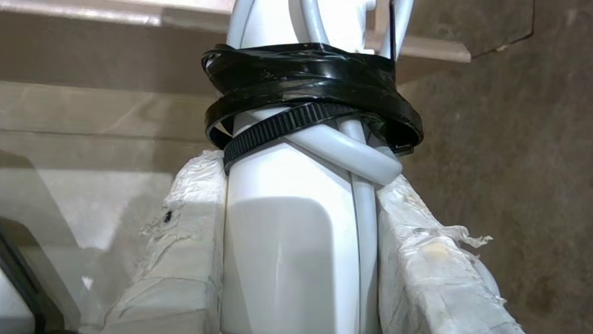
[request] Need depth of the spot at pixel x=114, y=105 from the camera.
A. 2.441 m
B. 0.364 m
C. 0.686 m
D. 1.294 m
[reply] C. 0.686 m
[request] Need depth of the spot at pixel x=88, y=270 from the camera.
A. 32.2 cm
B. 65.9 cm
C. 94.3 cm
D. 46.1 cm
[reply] B. 65.9 cm
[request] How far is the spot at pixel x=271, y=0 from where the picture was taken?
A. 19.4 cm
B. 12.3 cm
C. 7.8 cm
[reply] B. 12.3 cm
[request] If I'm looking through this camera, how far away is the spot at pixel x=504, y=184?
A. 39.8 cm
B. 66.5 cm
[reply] A. 39.8 cm
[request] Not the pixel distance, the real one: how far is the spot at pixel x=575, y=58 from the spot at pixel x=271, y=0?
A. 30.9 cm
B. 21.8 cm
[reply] A. 30.9 cm
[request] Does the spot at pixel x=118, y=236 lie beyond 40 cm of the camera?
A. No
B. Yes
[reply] B. Yes
